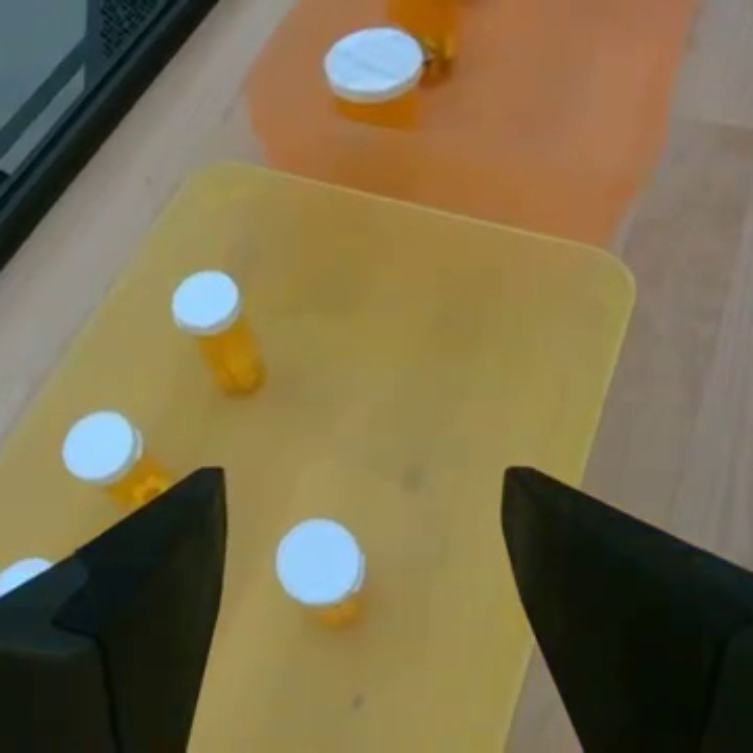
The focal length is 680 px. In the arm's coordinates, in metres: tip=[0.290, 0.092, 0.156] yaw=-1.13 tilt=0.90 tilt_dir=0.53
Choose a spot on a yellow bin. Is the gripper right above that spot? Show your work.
Yellow bin: at (471, 377)
Where the gripper would land: (388, 666)
Gap right in the image ≈ 0.044 m
Gap up in the image ≈ 0.117 m
Image right, in the arm's axes = (cos(yaw), sin(yaw)) = (cos(-1.13), sin(-1.13)) = (0.427, -0.904)
Image up, in the arm's axes = (-sin(yaw), cos(yaw)) = (0.904, 0.427)
Move = gap right * image right + gap up * image up = 0.044 * (0.427, -0.904) + 0.117 * (0.904, 0.427) = (0.125, 0.010) m
New position = tip + move = (0.290, 0.092) + (0.125, 0.010) = (0.415, 0.102) m
Distance to move = sqrt(0.125^2 + 0.010^2) = 0.125 m
Lined up (within 0.02 m)? 0.125 >= 0.02, so no
